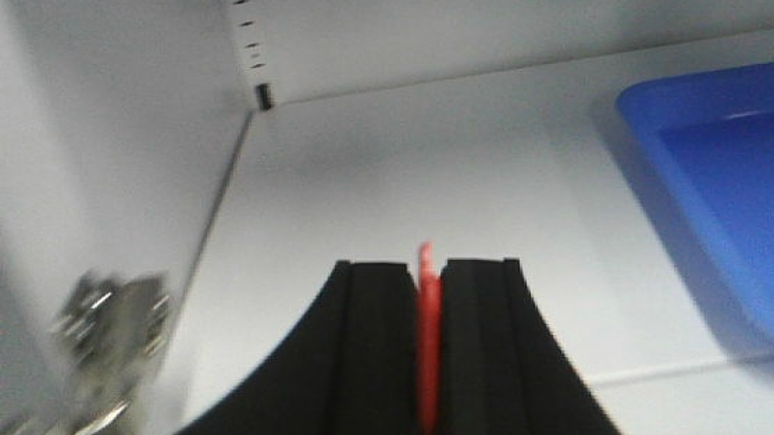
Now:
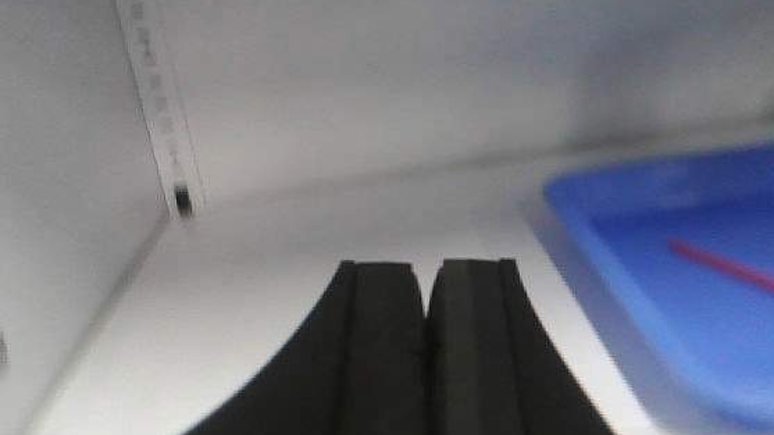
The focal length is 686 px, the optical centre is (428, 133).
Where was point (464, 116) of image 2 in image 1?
[534, 14]
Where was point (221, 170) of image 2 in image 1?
[297, 67]
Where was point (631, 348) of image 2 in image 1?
[701, 270]
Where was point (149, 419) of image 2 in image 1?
[268, 317]
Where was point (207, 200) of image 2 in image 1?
[285, 95]
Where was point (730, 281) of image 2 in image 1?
out of view
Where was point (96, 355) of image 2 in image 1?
[210, 253]
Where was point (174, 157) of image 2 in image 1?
[252, 55]
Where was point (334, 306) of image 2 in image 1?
on the gripper
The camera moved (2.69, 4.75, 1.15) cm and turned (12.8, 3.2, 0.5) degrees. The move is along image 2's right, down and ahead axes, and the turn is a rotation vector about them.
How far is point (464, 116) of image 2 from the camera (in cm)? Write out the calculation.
Same point in image 1: (534, 14)
Lens distortion: small
Corrected for the turn = (534, 14) rotated by (-12.8, -3.2, -0.5) degrees = (493, 168)
Disparity in y = 168 - 116 = 52 px
Pixels from centre = 168 - 133 = 35 px
Depth = (focal length * move down - pixels from centre * move ahead) / disparity = (686 * 4.75 - 35 * 1.15) / 52 = (3258.5 - 40.25) / 52 = 3218.25 / 52 = 61.9 cm
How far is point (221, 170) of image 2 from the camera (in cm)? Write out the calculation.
Same point in image 1: (297, 67)
Lens distortion: small
Corrected for the turn = (297, 67) rotated by (-12.8, -3.2, -0.5) degrees = (256, 222)
Disparity in y = 222 - 170 = 52 px
Pixels from centre = 222 - 133 = 89 px
Depth = (focal length * move down - pixels from centre * move ahead) / disparity = (686 * 4.75 - 89 * 1.15) / 52 = (3258.5 - 102.35) / 52 = 3156.15 / 52 = 60.7 cm
